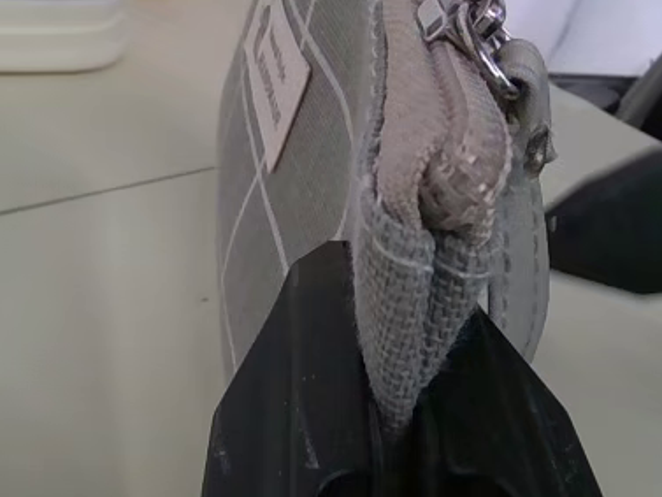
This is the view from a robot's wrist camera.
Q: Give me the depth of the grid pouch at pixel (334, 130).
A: 12.7 centimeters
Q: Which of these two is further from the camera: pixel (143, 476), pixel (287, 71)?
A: pixel (143, 476)
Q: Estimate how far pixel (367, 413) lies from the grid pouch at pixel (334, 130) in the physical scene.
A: 7.4 centimeters
